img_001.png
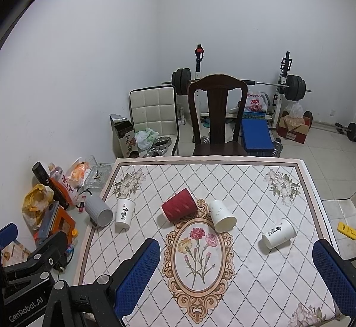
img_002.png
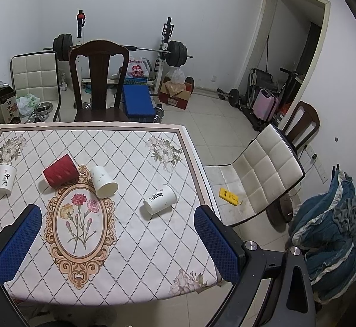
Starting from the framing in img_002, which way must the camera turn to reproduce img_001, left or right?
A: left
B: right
A: left
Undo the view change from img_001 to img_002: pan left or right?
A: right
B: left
B: left
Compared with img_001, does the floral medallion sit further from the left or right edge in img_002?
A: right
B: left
A: right
